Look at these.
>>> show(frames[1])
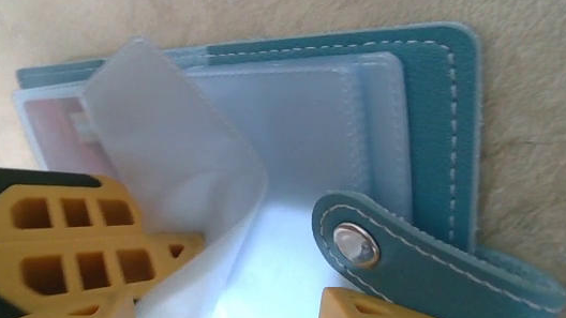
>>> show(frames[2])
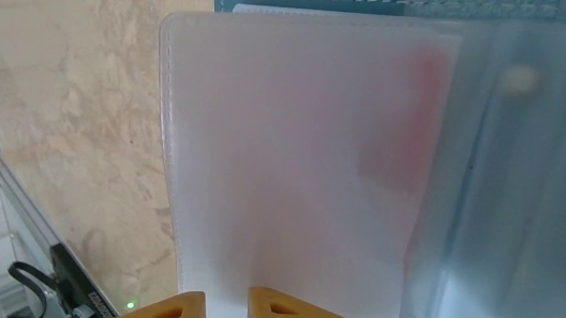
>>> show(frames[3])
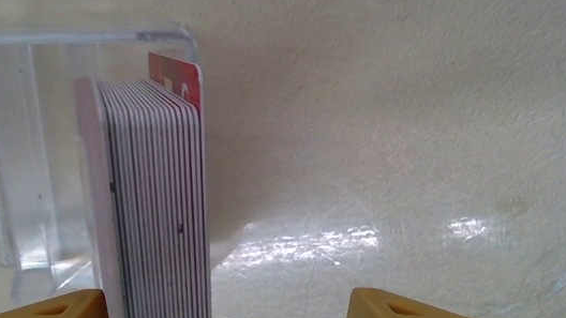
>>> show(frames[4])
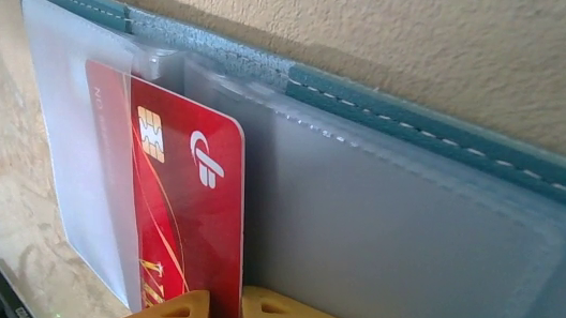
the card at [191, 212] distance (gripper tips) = 2.5 centimetres
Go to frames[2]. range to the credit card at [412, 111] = 8.6 centimetres
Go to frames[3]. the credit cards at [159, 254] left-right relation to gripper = Left
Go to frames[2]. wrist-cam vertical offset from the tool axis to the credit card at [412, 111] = Up: 4.2 centimetres
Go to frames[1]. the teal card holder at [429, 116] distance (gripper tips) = 5.8 centimetres
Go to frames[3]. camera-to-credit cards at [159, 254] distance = 8.1 centimetres
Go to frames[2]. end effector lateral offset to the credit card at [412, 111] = Right: 3.7 centimetres
